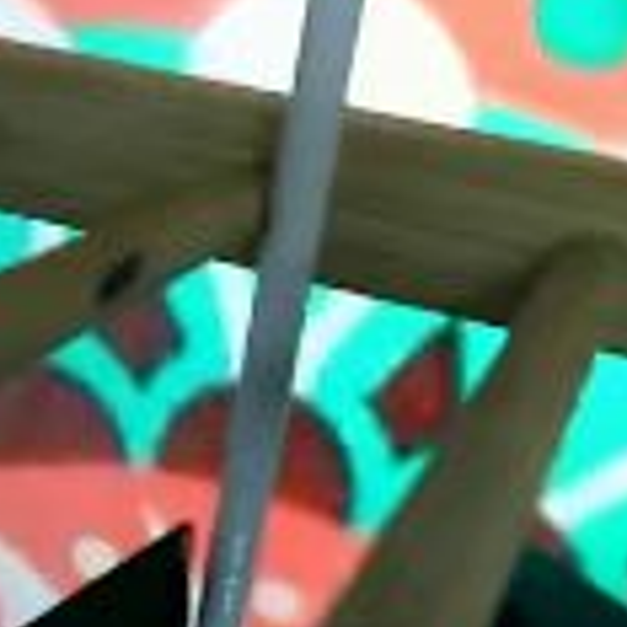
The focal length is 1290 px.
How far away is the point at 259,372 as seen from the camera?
100mm

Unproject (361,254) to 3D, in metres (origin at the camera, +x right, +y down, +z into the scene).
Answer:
(0.004, -0.005, 0.111)

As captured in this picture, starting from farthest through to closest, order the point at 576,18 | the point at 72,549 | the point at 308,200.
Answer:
the point at 72,549, the point at 576,18, the point at 308,200

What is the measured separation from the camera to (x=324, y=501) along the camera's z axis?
15.6cm

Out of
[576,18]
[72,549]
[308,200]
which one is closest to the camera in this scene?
[308,200]

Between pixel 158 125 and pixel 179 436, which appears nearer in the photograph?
pixel 158 125

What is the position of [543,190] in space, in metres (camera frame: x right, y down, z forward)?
(0.019, -0.010, 0.105)

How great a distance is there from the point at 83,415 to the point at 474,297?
71mm

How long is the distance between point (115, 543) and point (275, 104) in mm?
81

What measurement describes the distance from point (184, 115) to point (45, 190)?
0.051ft

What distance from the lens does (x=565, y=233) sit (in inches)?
4.15

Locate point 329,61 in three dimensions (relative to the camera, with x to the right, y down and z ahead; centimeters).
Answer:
(0.1, -1.8, 9.2)

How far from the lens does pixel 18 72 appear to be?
112 millimetres

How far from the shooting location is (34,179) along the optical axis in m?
0.115

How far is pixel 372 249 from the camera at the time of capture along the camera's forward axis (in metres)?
0.111

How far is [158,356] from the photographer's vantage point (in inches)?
6.23

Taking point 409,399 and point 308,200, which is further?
point 409,399

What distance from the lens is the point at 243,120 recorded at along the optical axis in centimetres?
10.7

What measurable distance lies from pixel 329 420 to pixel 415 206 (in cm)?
4.9

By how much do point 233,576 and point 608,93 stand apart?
0.207 ft

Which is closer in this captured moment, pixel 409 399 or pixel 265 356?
pixel 265 356

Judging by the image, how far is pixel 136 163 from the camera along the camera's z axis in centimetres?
11.1
